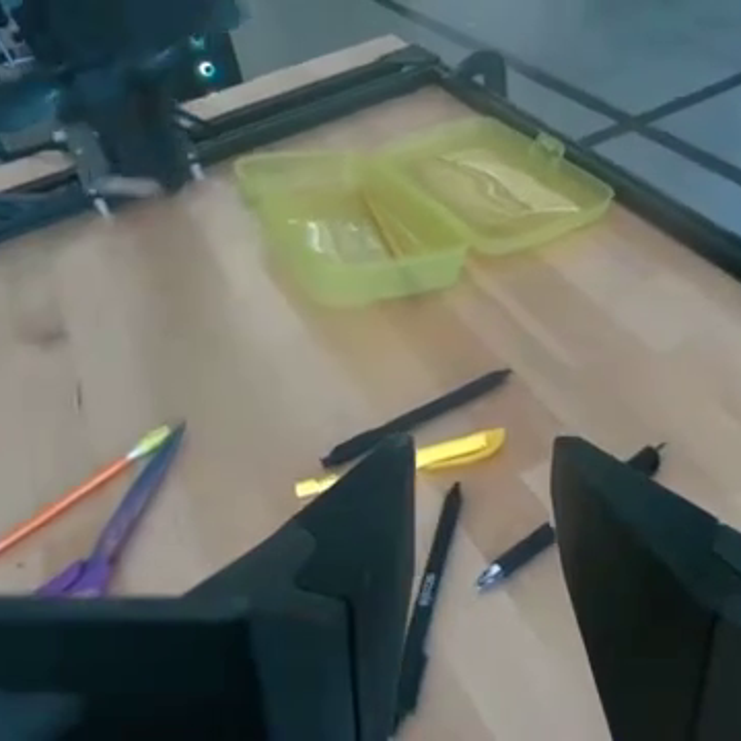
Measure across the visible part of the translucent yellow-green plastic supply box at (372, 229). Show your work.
Actual size: about 16.4 cm
Edges: (264, 229), (460, 229)
Apparent size = 460 - 264 = 196 px
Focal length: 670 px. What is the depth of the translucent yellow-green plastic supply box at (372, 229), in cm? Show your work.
Distance from the camera = focal length * actual size / apparent size = 670 * 16.4 / 196 = 56.1 cm
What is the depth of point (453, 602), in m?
0.368
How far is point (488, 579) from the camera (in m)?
0.371
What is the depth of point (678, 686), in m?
0.065
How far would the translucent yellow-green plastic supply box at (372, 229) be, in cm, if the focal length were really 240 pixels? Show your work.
Distance from the camera = focal length * actual size / apparent size = 240 * 16.4 / 196 = 20.1 cm
